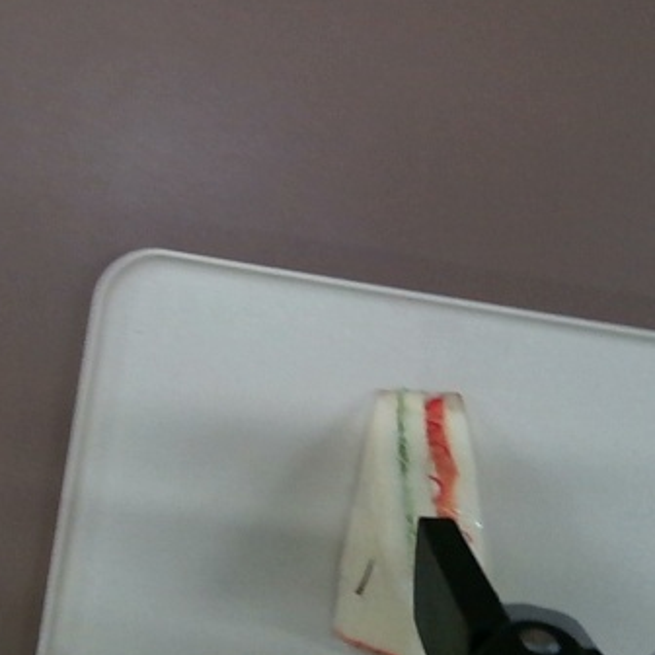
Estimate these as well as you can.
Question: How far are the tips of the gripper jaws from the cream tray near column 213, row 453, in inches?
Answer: 10.3

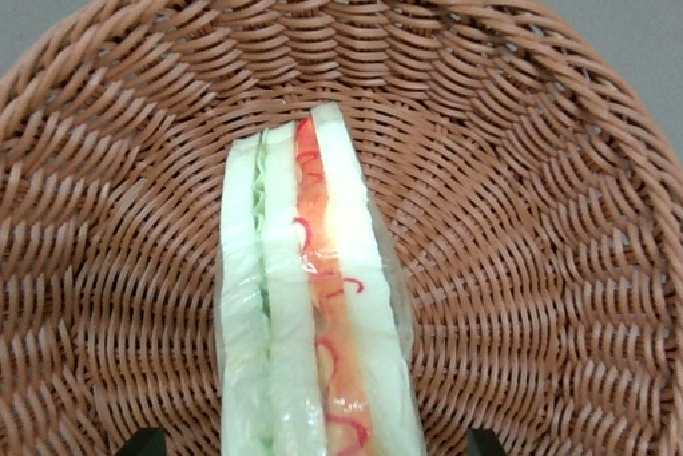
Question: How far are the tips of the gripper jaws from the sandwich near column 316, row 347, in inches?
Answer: 1.8

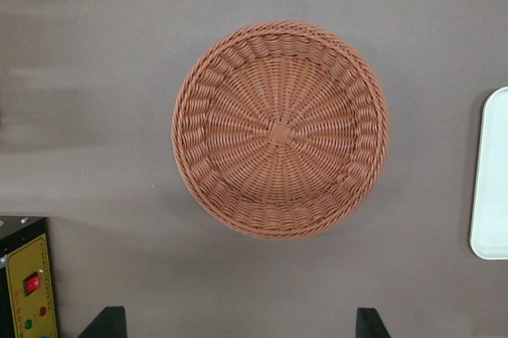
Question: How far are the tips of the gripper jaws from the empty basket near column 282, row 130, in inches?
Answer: 17.0

